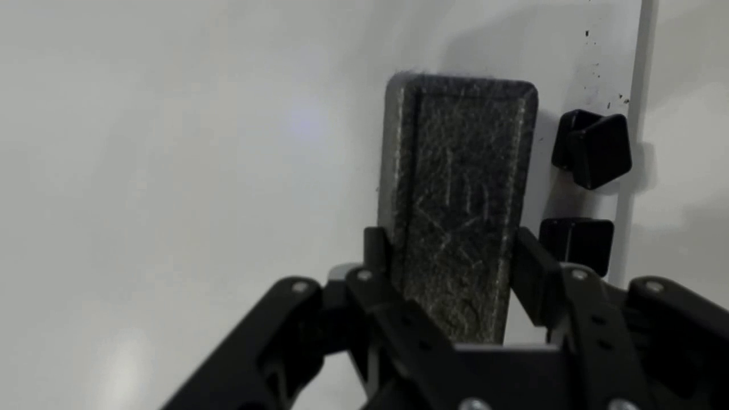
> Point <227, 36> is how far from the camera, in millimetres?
166 mm
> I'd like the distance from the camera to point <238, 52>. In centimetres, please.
16.8 cm
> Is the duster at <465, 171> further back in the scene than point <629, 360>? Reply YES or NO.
YES
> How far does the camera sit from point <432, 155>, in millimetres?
152 mm
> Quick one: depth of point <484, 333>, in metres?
0.166 m
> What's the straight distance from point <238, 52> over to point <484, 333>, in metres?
0.150 m
